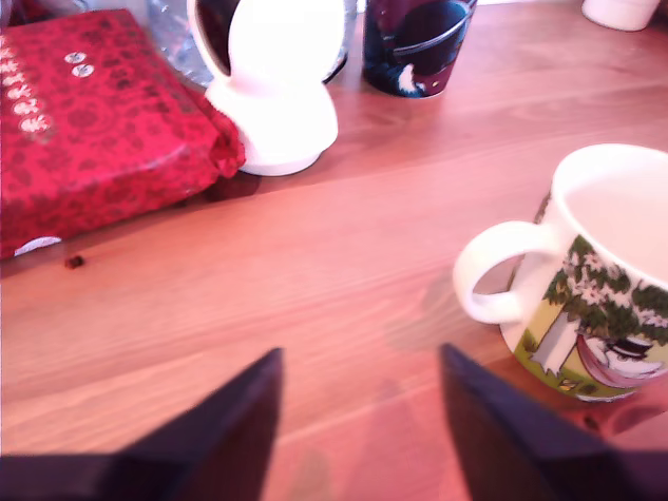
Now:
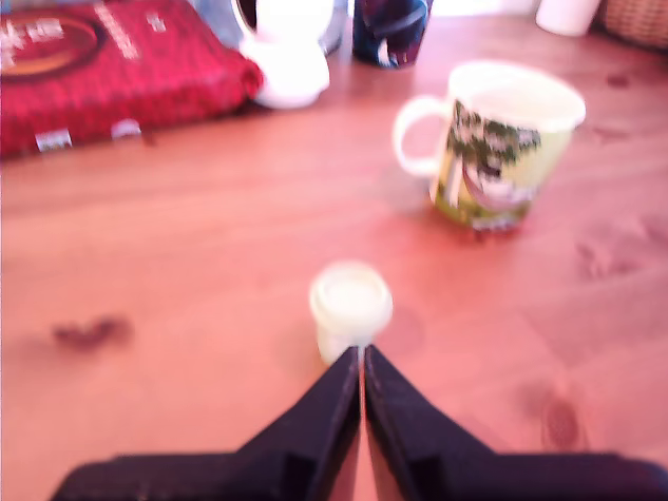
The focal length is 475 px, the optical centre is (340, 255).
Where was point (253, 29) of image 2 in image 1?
[226, 69]
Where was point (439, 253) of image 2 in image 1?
hidden
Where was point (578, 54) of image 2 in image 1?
[645, 59]
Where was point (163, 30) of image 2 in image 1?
[88, 73]
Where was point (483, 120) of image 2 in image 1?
[635, 282]
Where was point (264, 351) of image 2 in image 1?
out of view
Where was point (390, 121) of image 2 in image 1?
[426, 189]
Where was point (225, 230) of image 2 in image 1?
hidden
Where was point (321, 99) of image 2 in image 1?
[323, 156]
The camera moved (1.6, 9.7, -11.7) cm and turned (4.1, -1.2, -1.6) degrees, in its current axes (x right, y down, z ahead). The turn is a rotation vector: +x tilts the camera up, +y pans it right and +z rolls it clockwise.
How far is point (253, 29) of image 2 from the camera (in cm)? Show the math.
In image 1: (226, 69)
Lens distortion: small
With the camera's turn undone = (226, 69) rotated by (-4.1, 1.2, 1.6) degrees = (244, 105)
Parallax in y = 105 - 29 = 76 px
Pixels from centre = 105 - 255 = -150 px
Depth = (focal length * move down - pixels from centre * move ahead) / parallax = (475 * 9.7 - (-150) * (-11.7)) / 76 = (4607.5 - 1755) / 76 = 2852.5 / 76 = 37.5 cm
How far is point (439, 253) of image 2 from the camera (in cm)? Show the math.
In image 1: hidden, so can't triangulate
Depth: about 29.4 cm
